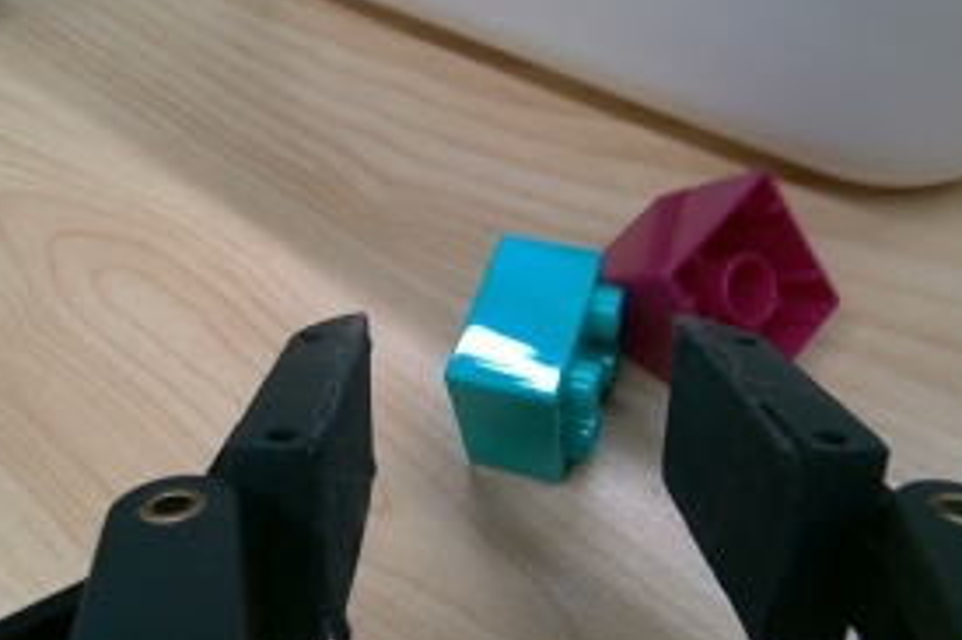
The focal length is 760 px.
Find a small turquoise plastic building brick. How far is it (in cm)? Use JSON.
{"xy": [529, 368], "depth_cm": 12.1}
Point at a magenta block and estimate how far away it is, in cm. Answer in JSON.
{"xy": [711, 257], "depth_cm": 14.0}
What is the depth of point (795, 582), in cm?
7.4
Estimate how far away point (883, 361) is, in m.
0.15
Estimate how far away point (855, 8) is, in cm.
13.2
